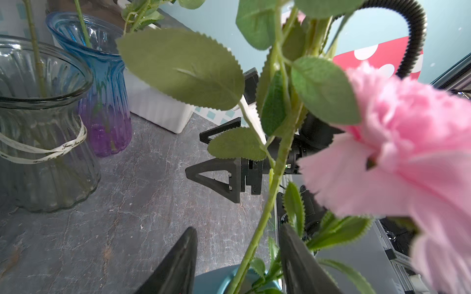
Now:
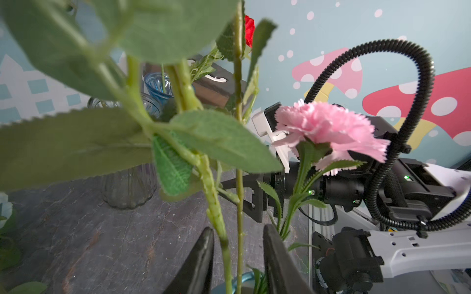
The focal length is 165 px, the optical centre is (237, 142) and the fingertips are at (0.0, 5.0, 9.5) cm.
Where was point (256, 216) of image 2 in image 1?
[233, 197]
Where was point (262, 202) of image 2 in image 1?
[240, 183]
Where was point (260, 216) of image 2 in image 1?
[238, 197]
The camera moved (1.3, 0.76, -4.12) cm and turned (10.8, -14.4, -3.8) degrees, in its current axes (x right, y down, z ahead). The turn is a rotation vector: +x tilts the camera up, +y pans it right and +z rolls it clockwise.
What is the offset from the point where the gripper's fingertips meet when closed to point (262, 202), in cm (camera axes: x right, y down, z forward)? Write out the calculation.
In image 1: (240, 183)
Lens distortion: small
Without the rotation = (240, 183) rotated by (-10.8, 14.4, 3.8) degrees = (280, 222)
Shift in y = 222 - 202 = 20 px
Pixels from centre = 222 - 142 = 80 px
Depth = (focal length * move down - pixels from centre * move ahead) / shift = (165 * 0.76 - 80 * (-4.12)) / 20 = (125.4 - (-329.6)) / 20 = 455 / 20 = 22.8 cm
Right of the camera: about 3.4 cm
Down from the camera: about 7.8 cm
Offset = (right, down, depth) - fingertips = (3.4, 7.8, 22.8) - (0.0, 5.0, 9.5) = (3.4, 2.8, 13.3) cm
Between the fingers? no
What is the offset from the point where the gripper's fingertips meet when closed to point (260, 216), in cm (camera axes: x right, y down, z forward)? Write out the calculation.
In image 1: (238, 197)
Lens distortion: small
Without the rotation = (238, 197) rotated by (-10.8, 14.4, 3.8) degrees = (277, 238)
Shift in y = 238 - 216 = 22 px
Pixels from centre = 238 - 142 = 96 px
Depth = (focal length * move down - pixels from centre * move ahead) / shift = (165 * 0.76 - 96 * (-4.12)) / 22 = (125.4 - (-395.52)) / 22 = 520.92 / 22 = 23.7 cm
Right of the camera: about 3.3 cm
Down from the camera: about 10.0 cm
Offset = (right, down, depth) - fingertips = (3.3, 10.0, 23.7) - (0.0, 5.0, 9.5) = (3.3, 5.0, 14.2) cm
Between the fingers? no
